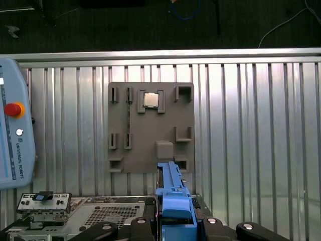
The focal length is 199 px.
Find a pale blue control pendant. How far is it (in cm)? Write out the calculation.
Location: (12, 135)
Endpoints: (17, 64), (17, 187)
Size in pixels = 187 - 64 = 123 px
Physical size: about 27.6 cm
Depth = focal length * physical size / size in pixels = 199 * 27.6 / 123 = 44.7 cm
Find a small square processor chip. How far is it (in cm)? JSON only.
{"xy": [152, 99], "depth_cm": 46.5}
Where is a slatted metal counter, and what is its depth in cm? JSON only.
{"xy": [251, 125], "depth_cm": 48.8}
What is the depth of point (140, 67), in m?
0.488
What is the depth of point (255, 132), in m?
0.488
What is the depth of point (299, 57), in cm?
49.2
